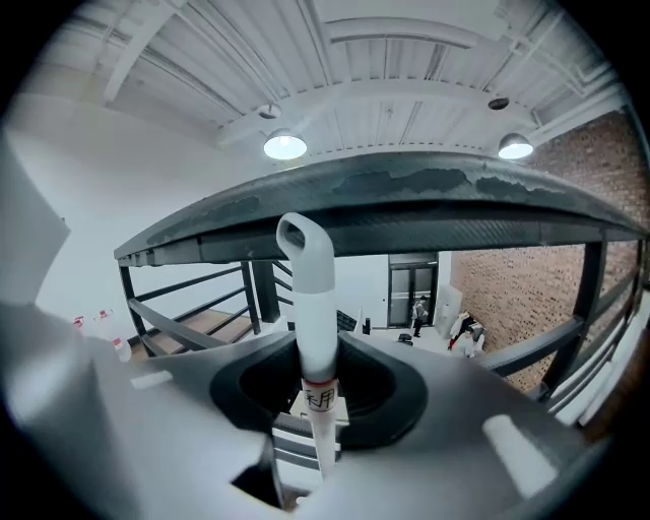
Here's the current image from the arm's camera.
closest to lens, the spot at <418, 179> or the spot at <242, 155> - The spot at <418, 179>
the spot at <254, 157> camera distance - 294 cm
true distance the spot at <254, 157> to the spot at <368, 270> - 462 cm
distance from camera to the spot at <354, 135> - 264 cm
